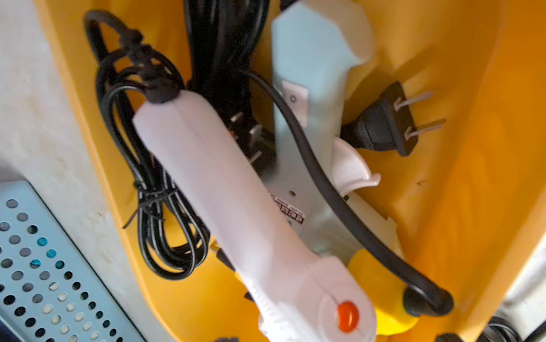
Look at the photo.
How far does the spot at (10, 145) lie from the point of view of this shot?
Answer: 13.8 inches.
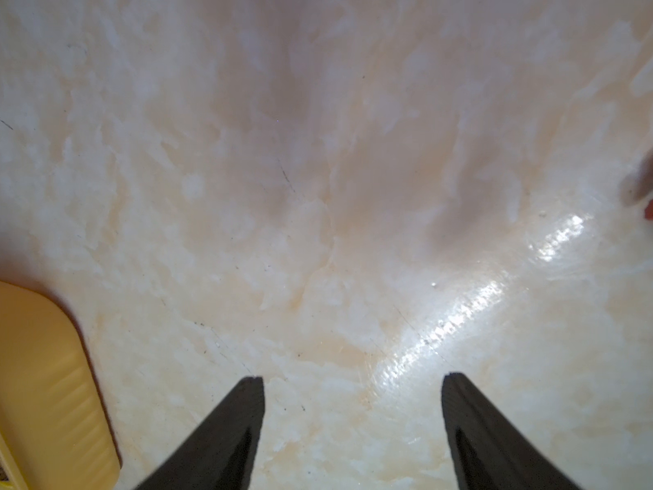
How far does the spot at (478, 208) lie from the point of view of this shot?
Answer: 4.7 inches.
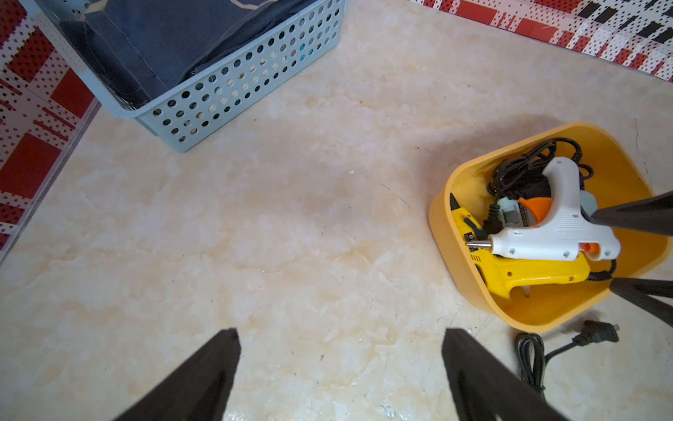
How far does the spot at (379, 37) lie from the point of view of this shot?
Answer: 14.5 inches.
